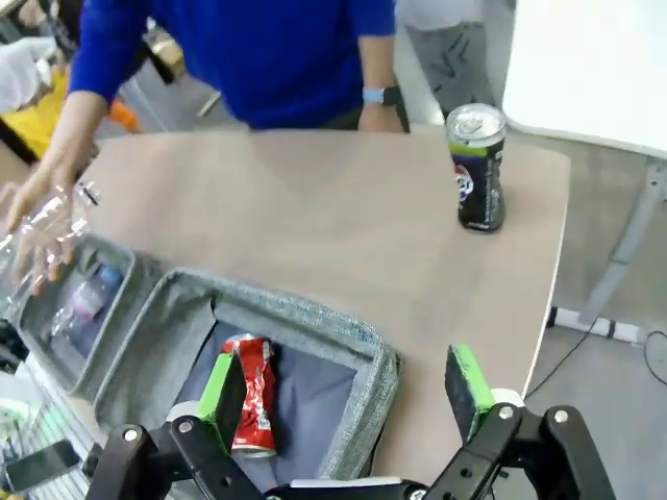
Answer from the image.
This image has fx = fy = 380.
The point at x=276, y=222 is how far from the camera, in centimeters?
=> 51.9 centimeters.
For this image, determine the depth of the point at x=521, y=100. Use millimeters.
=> 488 millimeters.
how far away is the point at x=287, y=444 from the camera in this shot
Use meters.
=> 0.340 meters.
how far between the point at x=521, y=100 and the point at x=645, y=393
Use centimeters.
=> 105.9 centimeters.
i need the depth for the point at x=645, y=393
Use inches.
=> 34.0 inches.
